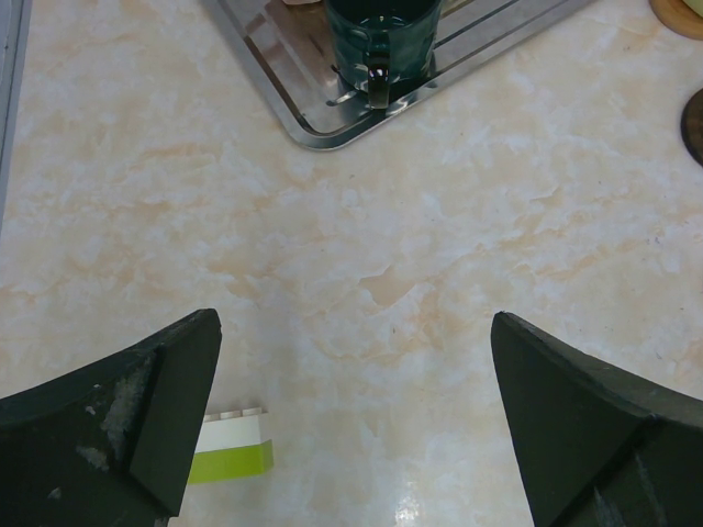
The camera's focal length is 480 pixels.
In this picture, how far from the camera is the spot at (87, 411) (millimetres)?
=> 77 mm
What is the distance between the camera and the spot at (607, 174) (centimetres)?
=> 38 cm
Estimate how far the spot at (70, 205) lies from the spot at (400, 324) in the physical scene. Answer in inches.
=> 12 in
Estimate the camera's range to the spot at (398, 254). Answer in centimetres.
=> 37 cm
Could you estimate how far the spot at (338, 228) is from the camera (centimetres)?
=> 38 cm
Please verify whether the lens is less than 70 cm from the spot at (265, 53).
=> Yes
